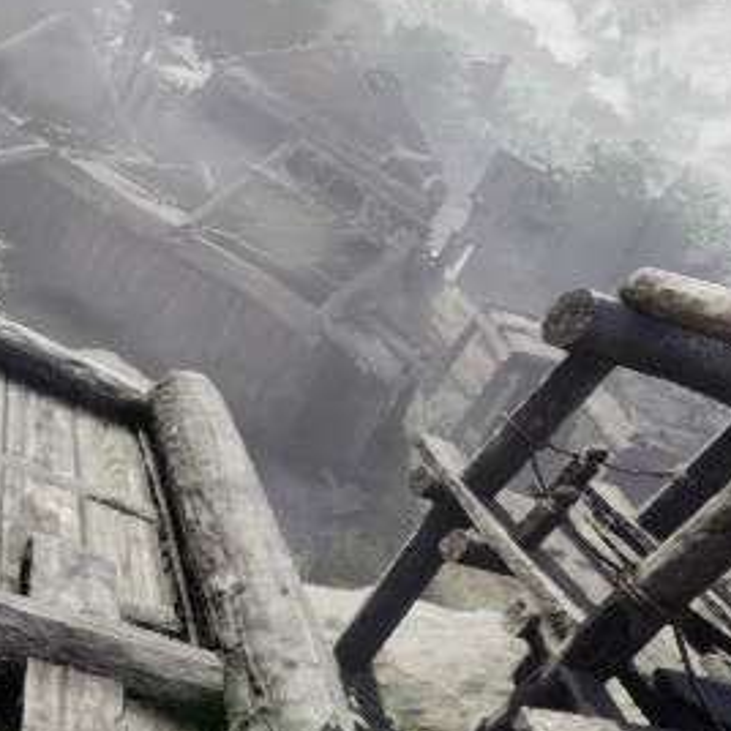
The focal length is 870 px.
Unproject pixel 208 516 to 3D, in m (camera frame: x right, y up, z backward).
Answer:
(-0.79, -0.75, -4.30)

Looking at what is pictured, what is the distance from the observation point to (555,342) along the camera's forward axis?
25.7ft

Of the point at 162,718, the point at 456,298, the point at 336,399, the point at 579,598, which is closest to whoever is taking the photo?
the point at 162,718

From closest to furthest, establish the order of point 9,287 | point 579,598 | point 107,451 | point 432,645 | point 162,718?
point 162,718 → point 107,451 → point 579,598 → point 432,645 → point 9,287

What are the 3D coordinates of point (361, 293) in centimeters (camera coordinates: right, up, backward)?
(-20, 202, -2433)

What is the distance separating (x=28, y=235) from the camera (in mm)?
23989

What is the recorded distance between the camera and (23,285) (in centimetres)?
2322

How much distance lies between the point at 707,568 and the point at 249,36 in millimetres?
47346

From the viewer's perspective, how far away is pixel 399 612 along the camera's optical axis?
9368 millimetres

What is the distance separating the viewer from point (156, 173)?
97.8 feet

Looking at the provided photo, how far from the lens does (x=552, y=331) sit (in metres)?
7.91

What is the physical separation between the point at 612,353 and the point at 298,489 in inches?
584

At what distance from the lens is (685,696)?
692cm

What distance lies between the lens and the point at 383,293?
2704 cm

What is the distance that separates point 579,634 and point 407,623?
202 inches

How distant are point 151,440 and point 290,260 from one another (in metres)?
21.9

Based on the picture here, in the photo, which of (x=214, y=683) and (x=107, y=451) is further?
(x=107, y=451)

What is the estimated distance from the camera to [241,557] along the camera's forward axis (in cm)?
402

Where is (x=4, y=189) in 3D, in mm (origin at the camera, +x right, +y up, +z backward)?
(-10354, 5029, -24018)

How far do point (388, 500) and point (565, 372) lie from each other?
16.3 meters

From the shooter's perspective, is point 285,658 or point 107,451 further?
point 107,451

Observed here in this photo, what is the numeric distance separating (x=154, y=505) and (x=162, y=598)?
0.70 metres
